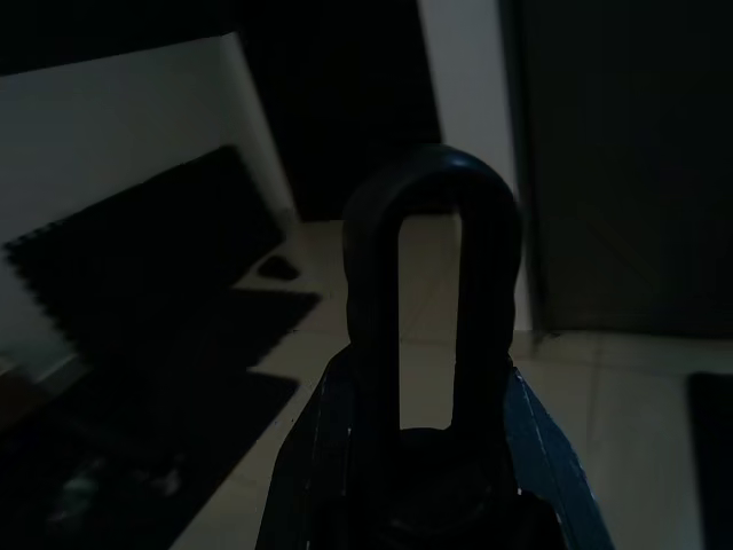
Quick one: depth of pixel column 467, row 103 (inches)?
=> The depth is 37.0 in.
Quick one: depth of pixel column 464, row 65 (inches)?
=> The depth is 35.7 in.
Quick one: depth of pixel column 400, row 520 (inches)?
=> The depth is 2.9 in.
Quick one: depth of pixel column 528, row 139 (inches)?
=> The depth is 40.5 in.
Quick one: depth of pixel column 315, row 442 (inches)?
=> The depth is 2.8 in.
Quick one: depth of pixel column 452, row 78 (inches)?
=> The depth is 36.5 in.
